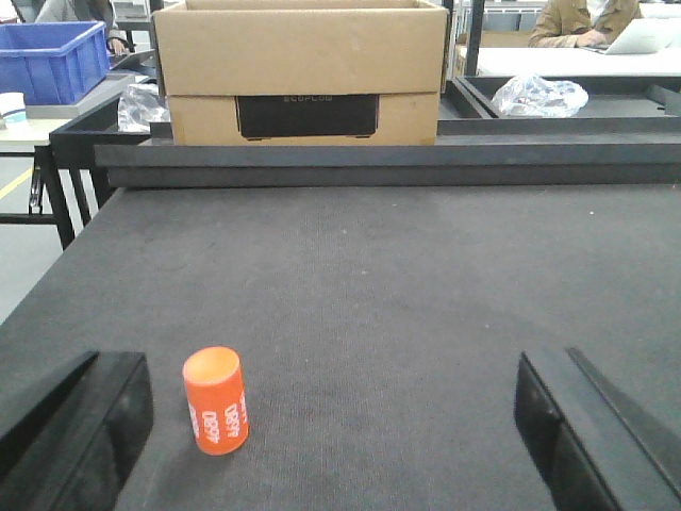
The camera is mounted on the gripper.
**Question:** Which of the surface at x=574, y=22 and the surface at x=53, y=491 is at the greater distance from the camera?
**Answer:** the surface at x=574, y=22

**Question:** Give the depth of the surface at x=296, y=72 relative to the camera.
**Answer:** 86.3 centimeters

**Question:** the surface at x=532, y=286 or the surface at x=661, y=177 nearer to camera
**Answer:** the surface at x=532, y=286

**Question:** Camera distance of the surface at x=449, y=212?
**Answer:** 85.1 centimeters

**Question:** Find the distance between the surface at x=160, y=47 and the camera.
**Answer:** 82.5 centimeters

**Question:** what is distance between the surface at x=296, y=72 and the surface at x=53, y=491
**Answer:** 84.5 centimeters

